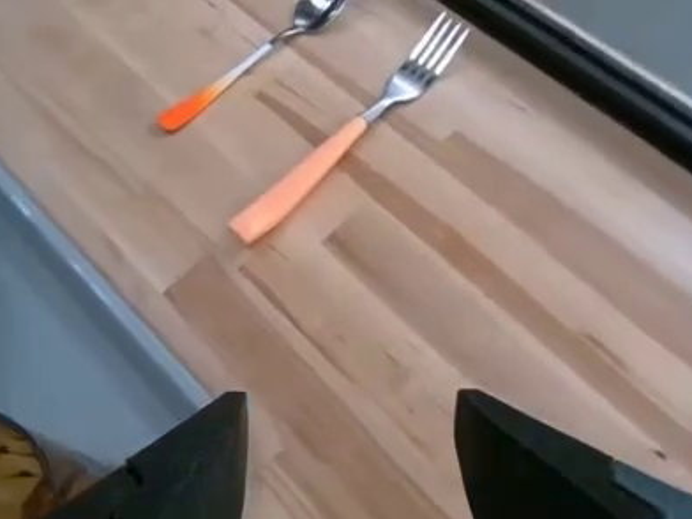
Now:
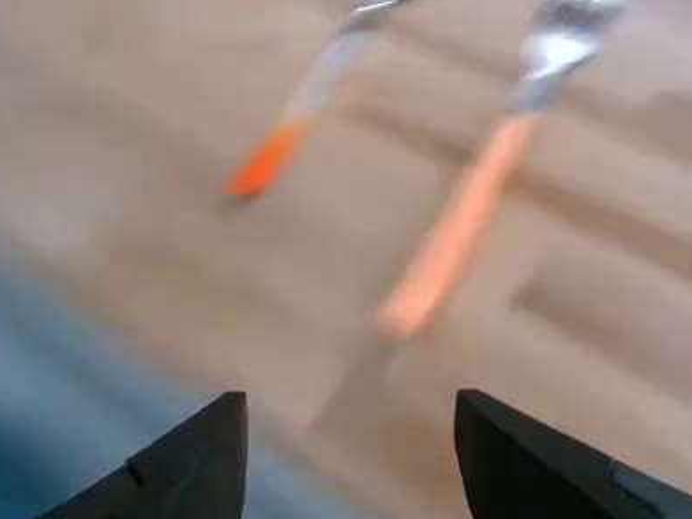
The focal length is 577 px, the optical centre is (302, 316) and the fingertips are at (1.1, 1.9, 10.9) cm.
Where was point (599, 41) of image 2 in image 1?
[422, 92]
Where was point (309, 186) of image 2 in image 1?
[215, 132]
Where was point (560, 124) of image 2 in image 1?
[387, 134]
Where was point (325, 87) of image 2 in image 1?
[247, 72]
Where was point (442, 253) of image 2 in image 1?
[286, 194]
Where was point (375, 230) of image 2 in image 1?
[249, 171]
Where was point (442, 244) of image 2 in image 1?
[288, 187]
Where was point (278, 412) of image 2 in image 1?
[144, 275]
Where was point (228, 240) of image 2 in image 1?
[147, 154]
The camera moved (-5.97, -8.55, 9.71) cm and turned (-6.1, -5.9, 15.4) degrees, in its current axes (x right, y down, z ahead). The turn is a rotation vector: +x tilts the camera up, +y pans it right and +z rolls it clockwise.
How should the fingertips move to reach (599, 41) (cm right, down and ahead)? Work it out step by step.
Match in image 1: (422, 92)
Lens distortion: small
With the camera's turn undone = (422, 92) rotated by (6.1, 5.9, -15.4) degrees = (415, -22)
Parallax in x = 415 - 599 = -184 px
Pixels from centre = 415 - 302 = 113 px
Depth = (focal length * move right - pixels from centre * move ahead) / parallax = (577 * (-5.97) - 113 * 9.71) / (-184) = (-3444.69 - 1097.23) / (-184) = -4541.92 / (-184) = 24.7 cm
Right of the camera ~ 12.8 cm
Down from the camera ~ -11.9 cm
Offset = (right, down, depth) - fingertips = (12.8, -11.9, 24.7) - (1.1, 1.9, 10.9) = (11.7, -13.8, 13.8) cm
Is that point where the fingertips would close? no
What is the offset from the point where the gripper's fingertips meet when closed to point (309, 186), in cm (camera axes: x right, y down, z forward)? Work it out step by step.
Match in image 1: (215, 132)
Lens distortion: small
With the camera's turn undone = (215, 132) rotated by (6.1, 5.9, -15.4) degrees = (217, 89)
Parallax in y = 89 - 186 = -97 px
Pixels from centre = 89 - 316 = -227 px
Depth = (focal length * move down - pixels from centre * move ahead) / parallax = (577 * (-8.55) - (-227) * 9.71) / (-97) = (-4933.35 - (-2204.17)) / (-97) = -2729.18 / (-97) = 28.1 cm
Right of the camera = (x - centre x) * depth / focal length = (309 - 302) * 28.1 / 577 = 0.3 cm
Down from the camera = (y - centre y) * depth / focal length = (186 - 316) * 28.1 / 577 = -6.3 cm
Offset = (right, down, depth) - fingertips = (0.3, -6.3, 28.1) - (1.1, 1.9, 10.9) = (-0.8, -8.2, 17.2) cm
Is that point where the fingertips would close? no
